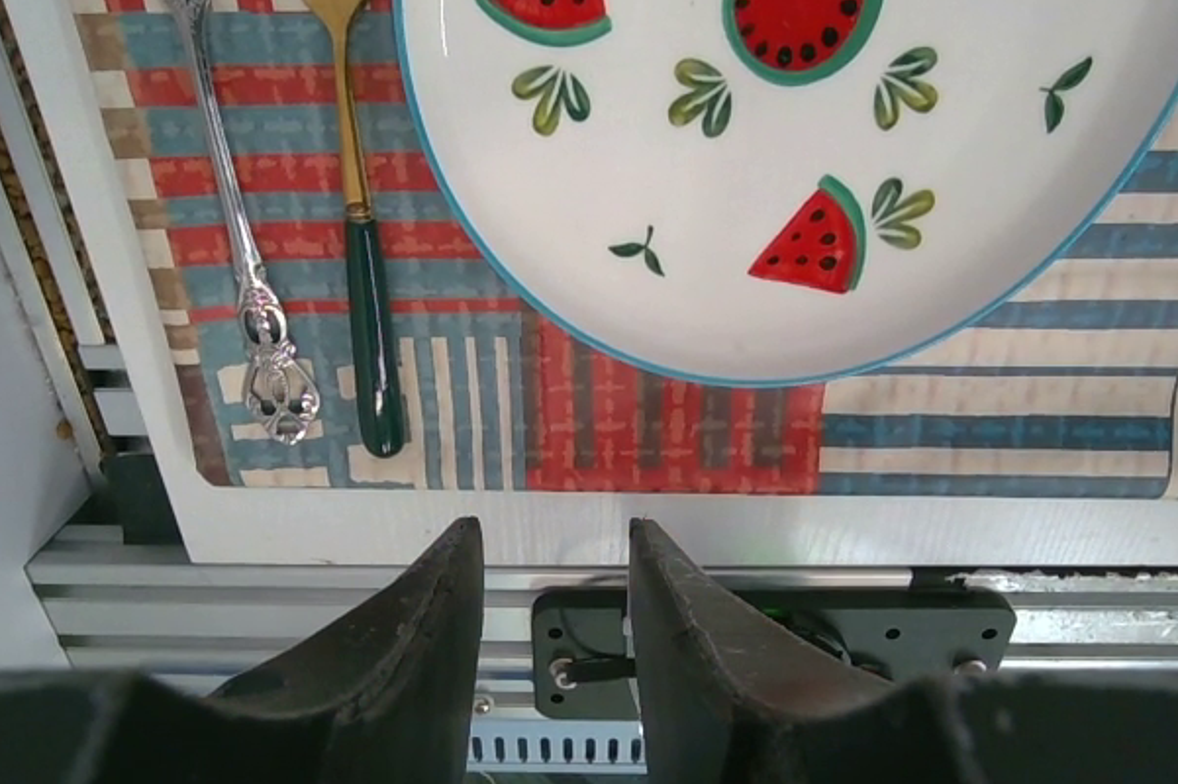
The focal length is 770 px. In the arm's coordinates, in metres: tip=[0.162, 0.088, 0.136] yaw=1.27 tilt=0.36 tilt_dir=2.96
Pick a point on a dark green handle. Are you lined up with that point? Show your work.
Dark green handle: at (383, 420)
Going straight down, the gripper lands at: (570, 340)
Offset right in the image ≈ -0.066 m
Offset up in the image ≈ -0.034 m
Image right, in the arm's axes = (cos(yaw), sin(yaw)) = (cos(1.27), sin(1.27)) = (0.296, 0.955)
Image up, in the arm's axes = (-sin(yaw), cos(yaw)) = (-0.955, 0.296)
Move = offset right × image right + offset up × image up = -0.066 × (0.296, 0.955) + (-0.034) × (-0.955, 0.296) = (0.013, -0.073) m
New position = tip + move = (0.162, 0.088) + (0.013, -0.073) = (0.175, 0.015) m
Length of the move = √(0.013² + (-0.073)²) = 0.074 m
Lined up (within 0.02 m)? 0.074 ≥ 0.02, so no
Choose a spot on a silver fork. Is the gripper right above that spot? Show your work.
Silver fork: at (281, 394)
Going straight down, the gripper lands at: (570, 340)
Offset right in the image ≈ -0.102 m
Offset up in the image ≈ -0.028 m
Image right, in the arm's axes = (cos(yaw), sin(yaw)) = (cos(1.27), sin(1.27)) = (0.296, 0.955)
Image up, in the arm's axes = (-sin(yaw), cos(yaw)) = (-0.955, 0.296)
Move = offset right × image right + offset up × image up = -0.102 × (0.296, 0.955) + (-0.028) × (-0.955, 0.296) = (-0.003, -0.106) m
New position = tip + move = (0.162, 0.088) + (-0.003, -0.106) = (0.159, -0.018) m
Length of the move = √((-0.003)² + (-0.106)²) = 0.106 m
Lined up (within 0.02 m)? 0.106 ≥ 0.02, so no
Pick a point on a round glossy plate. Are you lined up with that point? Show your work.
Round glossy plate: at (747, 175)
Going straight down, the gripper lands at: (570, 340)
Offset right in the image ≈ 0.052 m
Offset up in the image ≈ 0.046 m
Image right, in the arm's axes = (cos(yaw), sin(yaw)) = (cos(1.27), sin(1.27)) = (0.296, 0.955)
Image up, in the arm's axes = (-sin(yaw), cos(yaw)) = (-0.955, 0.296)
Move = offset right × image right + offset up × image up = 0.052 × (0.296, 0.955) + 0.046 × (-0.955, 0.296) = (-0.029, 0.063) m
New position = tip + move = (0.162, 0.088) + (-0.029, 0.063) = (0.133, 0.151) m
Length of the move = √((-0.029)² + 0.063²) = 0.069 m
Lined up (within 0.02 m)? 0.069 ≥ 0.02, so no
